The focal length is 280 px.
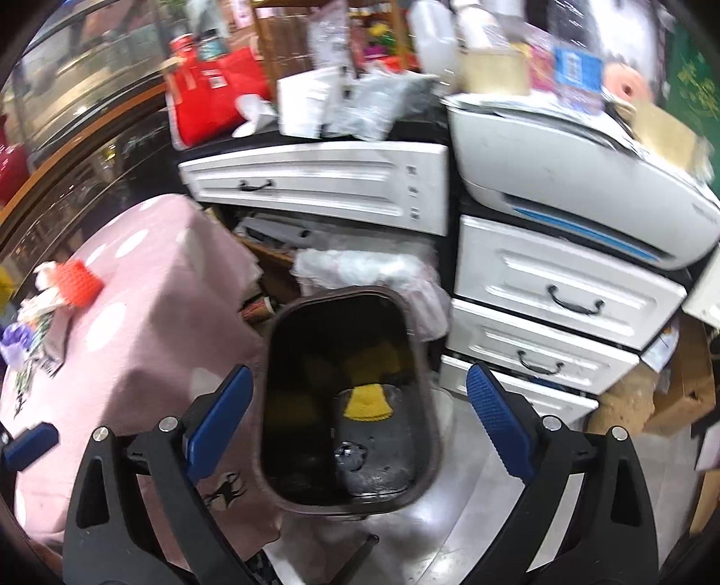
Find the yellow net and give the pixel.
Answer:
(367,403)

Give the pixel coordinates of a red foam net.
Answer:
(79, 281)

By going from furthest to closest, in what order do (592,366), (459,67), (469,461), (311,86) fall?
1. (469,461)
2. (592,366)
3. (311,86)
4. (459,67)

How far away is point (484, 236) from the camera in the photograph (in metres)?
0.38

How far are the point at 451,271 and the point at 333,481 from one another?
465 millimetres

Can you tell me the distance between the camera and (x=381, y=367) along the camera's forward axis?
1.770ft

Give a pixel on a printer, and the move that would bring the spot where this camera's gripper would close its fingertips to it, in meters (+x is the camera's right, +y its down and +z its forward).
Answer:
(563,180), offset (0.222, -0.159, 0.099)

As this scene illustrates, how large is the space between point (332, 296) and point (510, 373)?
0.46 metres

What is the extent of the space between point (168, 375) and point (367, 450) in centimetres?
42.6

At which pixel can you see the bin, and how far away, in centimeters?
(428,407), 27.0 centimeters

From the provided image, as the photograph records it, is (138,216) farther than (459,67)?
Yes

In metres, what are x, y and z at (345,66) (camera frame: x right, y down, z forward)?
(-0.035, -0.483, 0.450)

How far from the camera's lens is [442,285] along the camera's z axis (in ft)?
1.72

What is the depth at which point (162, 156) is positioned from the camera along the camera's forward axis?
1.00 m

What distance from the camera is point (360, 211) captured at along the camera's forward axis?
0.46 m

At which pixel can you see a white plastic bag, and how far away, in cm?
(360, 266), 53.9 cm

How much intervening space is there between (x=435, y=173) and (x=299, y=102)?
23.3cm

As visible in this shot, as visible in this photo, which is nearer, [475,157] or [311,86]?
[475,157]

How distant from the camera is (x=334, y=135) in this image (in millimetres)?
340

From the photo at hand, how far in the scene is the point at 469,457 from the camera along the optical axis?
63.8 centimetres

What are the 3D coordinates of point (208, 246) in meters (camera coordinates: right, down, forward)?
(-0.222, -0.065, 0.353)

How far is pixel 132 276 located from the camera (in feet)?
0.83

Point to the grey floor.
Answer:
(450,531)
